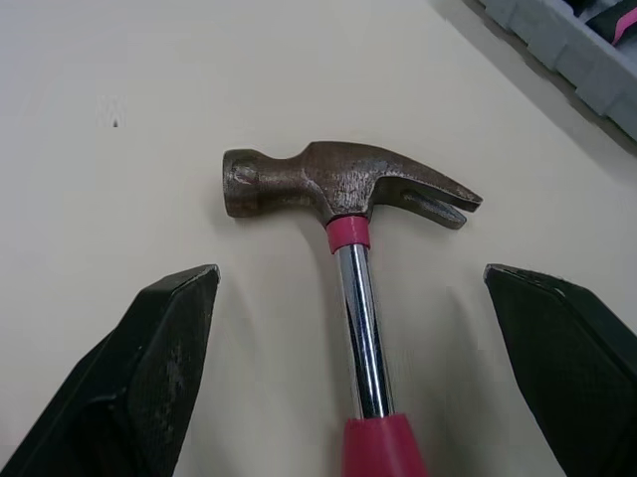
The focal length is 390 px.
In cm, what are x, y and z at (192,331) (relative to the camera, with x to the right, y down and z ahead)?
(-2.7, 1.9, 8.1)

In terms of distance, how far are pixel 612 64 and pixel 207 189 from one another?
0.140 m

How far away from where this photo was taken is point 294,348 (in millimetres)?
108

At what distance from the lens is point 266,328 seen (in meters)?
0.111

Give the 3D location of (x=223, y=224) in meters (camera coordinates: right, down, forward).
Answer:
(-0.030, -0.005, 0.124)

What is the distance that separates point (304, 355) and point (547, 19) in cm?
14.4

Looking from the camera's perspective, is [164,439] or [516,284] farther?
[516,284]

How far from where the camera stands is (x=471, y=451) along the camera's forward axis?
3.79 inches

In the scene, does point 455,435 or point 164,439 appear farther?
point 455,435

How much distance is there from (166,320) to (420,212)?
8.5 cm

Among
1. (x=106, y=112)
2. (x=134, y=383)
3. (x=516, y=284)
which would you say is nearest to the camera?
(x=134, y=383)

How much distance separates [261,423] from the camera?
0.330ft

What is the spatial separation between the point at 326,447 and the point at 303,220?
6.5 centimetres

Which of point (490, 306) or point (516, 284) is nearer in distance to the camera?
point (516, 284)

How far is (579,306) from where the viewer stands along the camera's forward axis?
0.070 metres

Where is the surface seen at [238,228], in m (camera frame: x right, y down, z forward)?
(-0.026, -0.004, 0.123)

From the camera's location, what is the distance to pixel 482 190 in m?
0.129

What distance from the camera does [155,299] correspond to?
73 mm

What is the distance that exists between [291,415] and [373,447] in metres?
0.024

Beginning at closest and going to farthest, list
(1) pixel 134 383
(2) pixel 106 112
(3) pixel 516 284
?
(1) pixel 134 383, (3) pixel 516 284, (2) pixel 106 112

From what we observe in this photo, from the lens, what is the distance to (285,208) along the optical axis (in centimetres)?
12.6

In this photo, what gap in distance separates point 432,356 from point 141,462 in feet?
0.246

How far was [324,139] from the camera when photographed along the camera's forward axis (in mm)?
138
